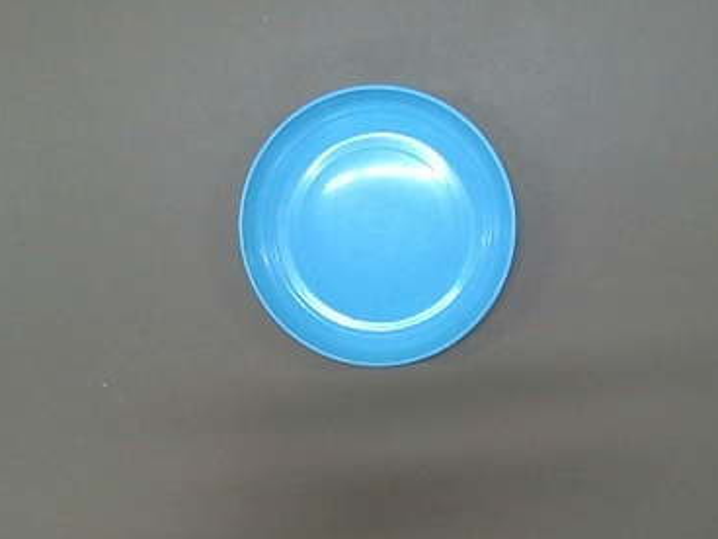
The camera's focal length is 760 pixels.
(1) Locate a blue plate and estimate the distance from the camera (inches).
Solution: (x=381, y=227), 22.0 inches
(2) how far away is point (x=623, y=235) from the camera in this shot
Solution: 21.7 inches
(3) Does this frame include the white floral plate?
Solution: No
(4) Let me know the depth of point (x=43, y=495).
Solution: 23.8 inches
